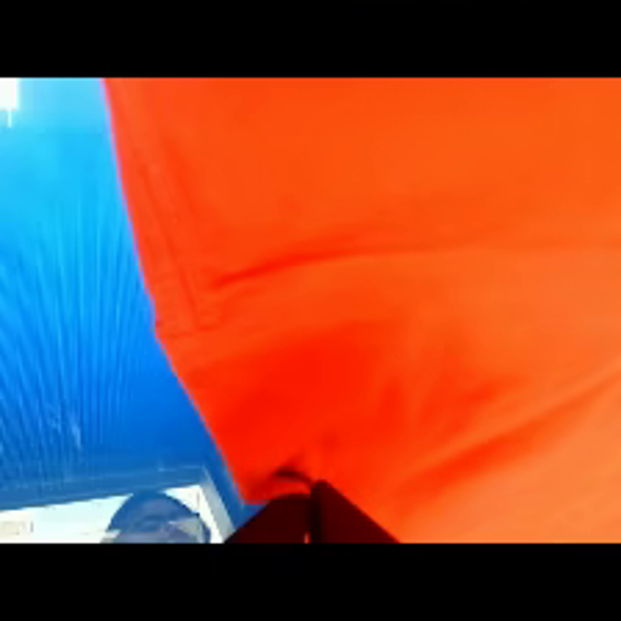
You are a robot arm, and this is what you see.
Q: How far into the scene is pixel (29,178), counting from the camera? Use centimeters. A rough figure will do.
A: 12cm.
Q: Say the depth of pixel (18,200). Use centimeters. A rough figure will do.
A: 12cm.
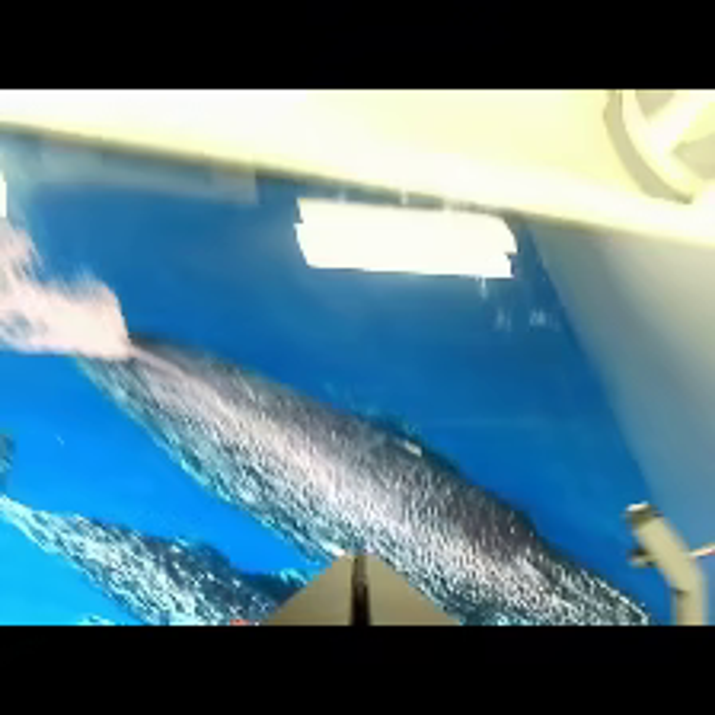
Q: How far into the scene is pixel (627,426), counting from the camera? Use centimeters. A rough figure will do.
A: 78cm.
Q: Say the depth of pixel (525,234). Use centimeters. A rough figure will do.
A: 87cm.
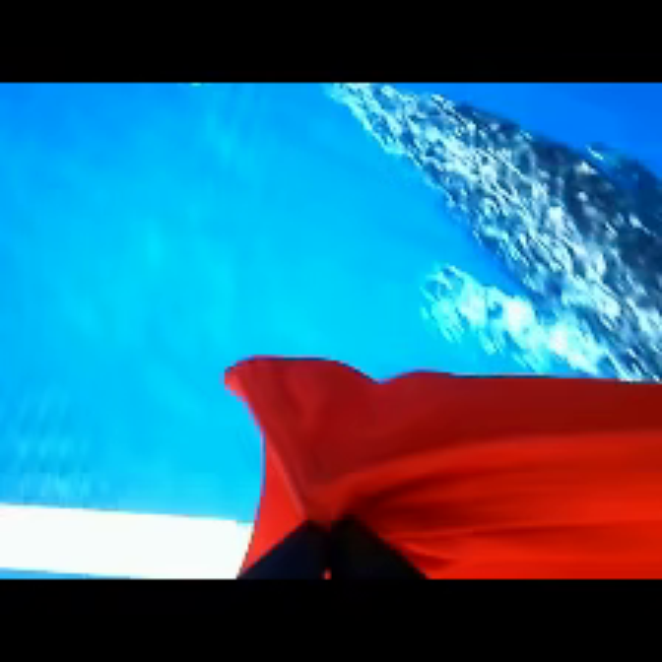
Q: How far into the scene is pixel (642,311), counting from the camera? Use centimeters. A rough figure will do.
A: 32cm.
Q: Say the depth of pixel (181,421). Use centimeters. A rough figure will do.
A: 33cm.
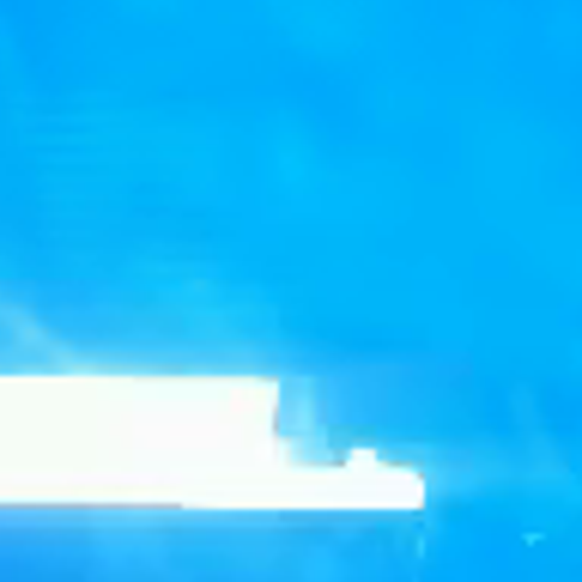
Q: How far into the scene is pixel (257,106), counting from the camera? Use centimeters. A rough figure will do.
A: 31cm.
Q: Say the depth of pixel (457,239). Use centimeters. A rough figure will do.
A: 31cm.
